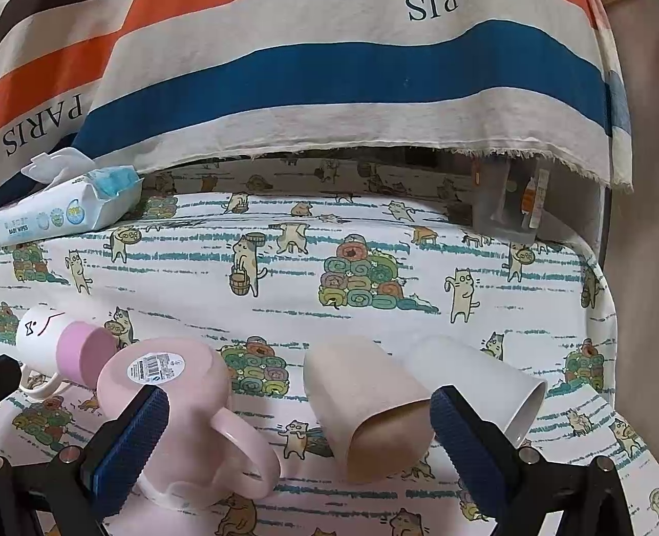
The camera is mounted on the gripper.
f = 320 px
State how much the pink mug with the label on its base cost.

The photo doesn't show what the mug cost, so I can't tell.

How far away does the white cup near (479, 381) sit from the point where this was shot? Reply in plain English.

I'd estimate 192 mm.

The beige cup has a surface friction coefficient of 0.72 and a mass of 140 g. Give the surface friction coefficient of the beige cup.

0.72

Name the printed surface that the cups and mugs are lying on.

A cat-patterned cloth

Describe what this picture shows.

Several cups and mugs lie on a white cloth printed with cats, with a pack of wipes at the left, a striped fabric behind and dark gripper fingers in front.

